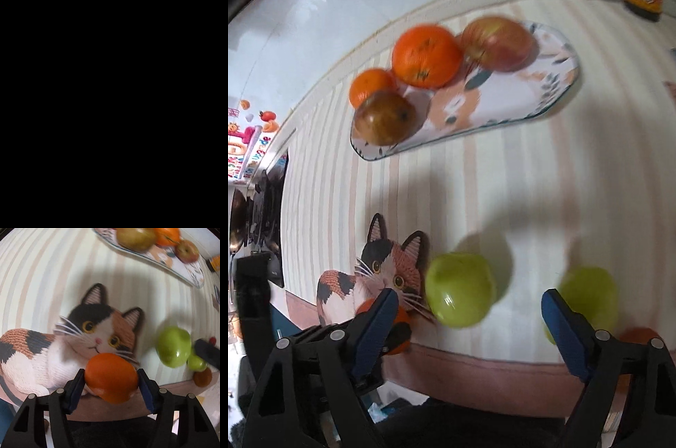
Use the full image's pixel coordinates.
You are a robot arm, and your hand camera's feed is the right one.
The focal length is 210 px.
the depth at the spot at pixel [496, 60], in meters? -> about 0.148 m
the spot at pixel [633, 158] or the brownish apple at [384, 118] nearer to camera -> the spot at pixel [633, 158]
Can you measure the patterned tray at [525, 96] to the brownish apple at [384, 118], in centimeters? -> about 13.3 cm
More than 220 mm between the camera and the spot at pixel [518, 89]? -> no
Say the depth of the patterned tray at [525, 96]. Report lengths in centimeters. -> about 16.2 cm
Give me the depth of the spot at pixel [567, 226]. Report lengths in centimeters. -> about 15.0 cm
